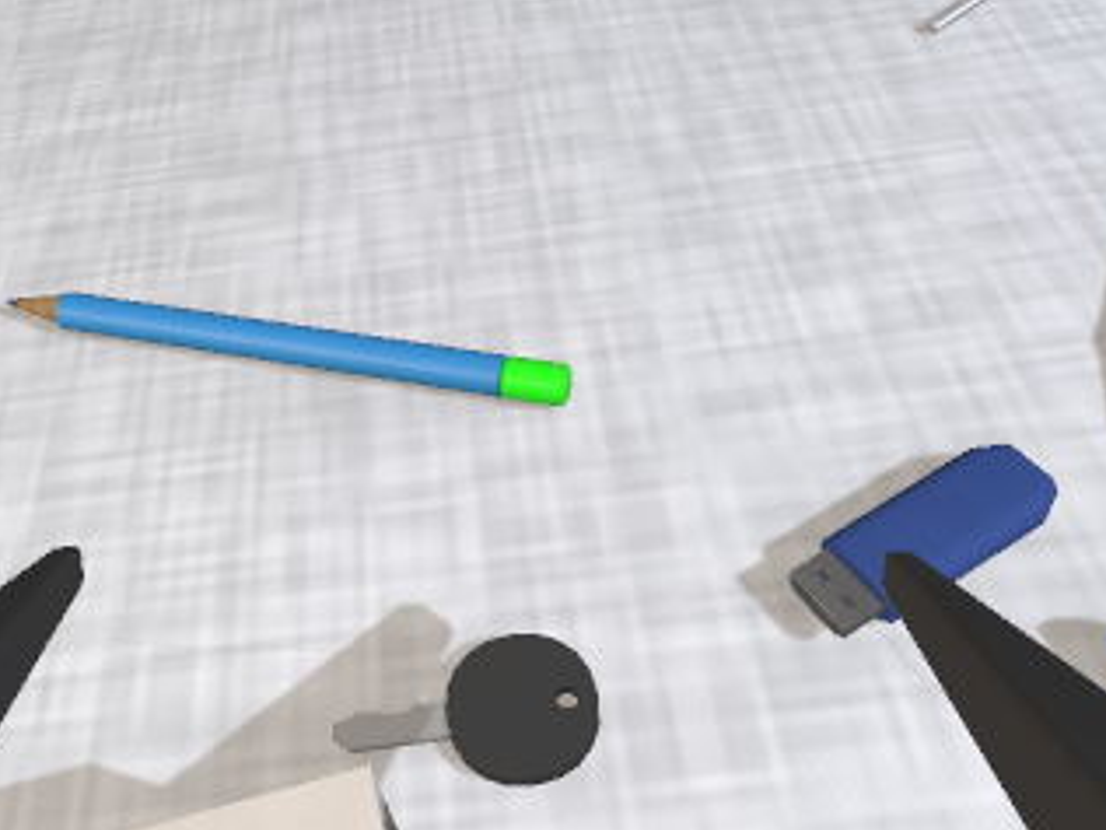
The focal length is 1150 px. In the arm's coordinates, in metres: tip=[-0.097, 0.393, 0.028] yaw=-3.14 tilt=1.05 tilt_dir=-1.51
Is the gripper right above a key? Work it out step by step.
Key: pixel (498, 712)
Where the gripper would land, going straight down: (510, 733)
Error right in the picture: about -0.002 m
Error up in the picture: about 0.004 m
Picture right, in the arm's axes = (cos(yaw), sin(yaw)) = (cos(-3.14), sin(-3.14)) = (-1.000, -0.002)
Picture up, in the arm's axes = (-sin(yaw), cos(yaw)) = (0.002, -1.000)
Move = error right * picture right + error up * picture up = -0.002 * (-1.000, -0.002) + 0.004 * (0.002, -1.000) = (0.002, -0.004) m
Goal = tip + move = (-0.097, 0.393) + (0.002, -0.004) = (-0.095, 0.389) m
Distance to move = sqrt(0.002^2 + (-0.004)^2) = 0.004 m
Lined up (within 0.02 m)? 0.004 < 0.02, so yes
